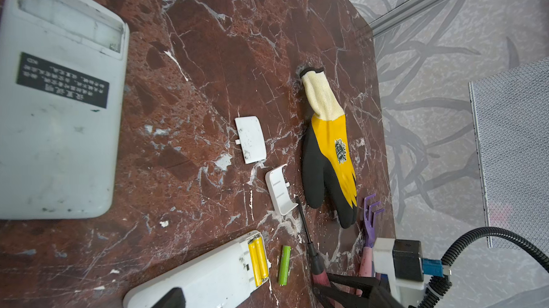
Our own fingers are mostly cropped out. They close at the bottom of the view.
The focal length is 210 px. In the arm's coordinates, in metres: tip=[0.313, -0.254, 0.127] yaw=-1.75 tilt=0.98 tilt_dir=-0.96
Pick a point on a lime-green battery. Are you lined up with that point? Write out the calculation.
Lime-green battery: at (283, 272)
Where the gripper would land, going straight down: (177, 266)
Gap right in the picture ≈ 0.128 m
Gap up in the picture ≈ -0.026 m
Picture right, in the arm's axes = (cos(yaw), sin(yaw)) = (cos(-1.75), sin(-1.75)) = (-0.178, -0.984)
Picture up, in the arm's axes = (-sin(yaw), cos(yaw)) = (0.984, -0.178)
Move = gap right × picture right + gap up × picture up = 0.128 × (-0.178, -0.984) + (-0.026) × (0.984, -0.178) = (-0.048, -0.121) m
Target = tip + move = (0.313, -0.254) + (-0.048, -0.121) = (0.265, -0.375) m
Length of the move = √((-0.048)² + (-0.121)²) = 0.130 m
Lined up (within 0.02 m)? 0.130 ≥ 0.02, so no
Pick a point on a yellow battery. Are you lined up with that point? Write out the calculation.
Yellow battery: at (258, 242)
Where the gripper would land, going straight down: (177, 266)
Gap right in the picture ≈ 0.081 m
Gap up in the picture ≈ 0.011 m
Picture right, in the arm's axes = (cos(yaw), sin(yaw)) = (cos(-1.75), sin(-1.75)) = (-0.178, -0.984)
Picture up, in the arm's axes = (-sin(yaw), cos(yaw)) = (0.984, -0.178)
Move = gap right × picture right + gap up × picture up = 0.081 × (-0.178, -0.984) + 0.011 × (0.984, -0.178) = (-0.004, -0.082) m
Target = tip + move = (0.313, -0.254) + (-0.004, -0.082) = (0.309, -0.336) m
Length of the move = √((-0.004)² + (-0.082)²) = 0.082 m
Lined up (within 0.02 m)? 0.082 ≥ 0.02, so no
